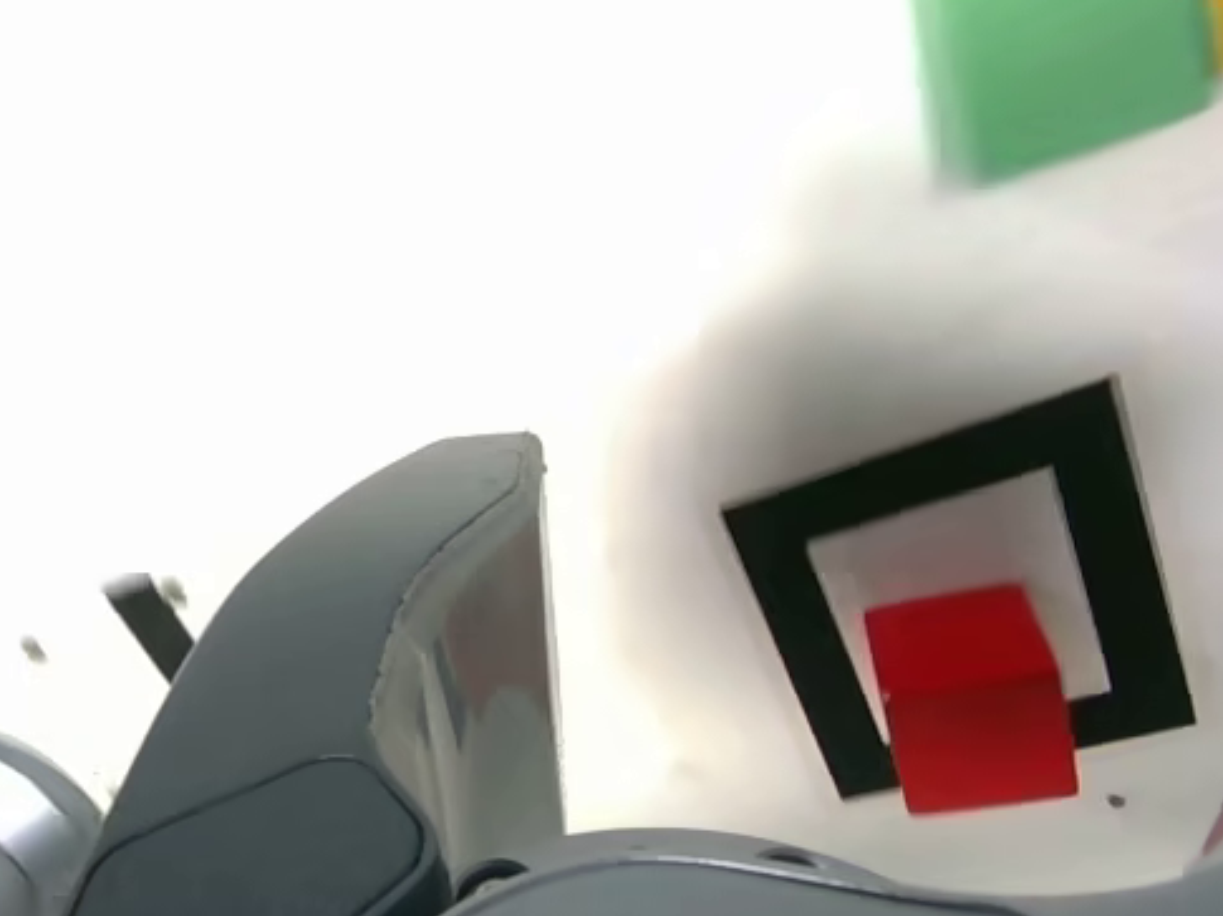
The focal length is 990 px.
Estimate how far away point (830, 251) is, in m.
0.23
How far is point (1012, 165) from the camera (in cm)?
21.2
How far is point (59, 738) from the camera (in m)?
0.35
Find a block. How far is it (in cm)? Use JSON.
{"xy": [972, 690], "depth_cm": 22.7}
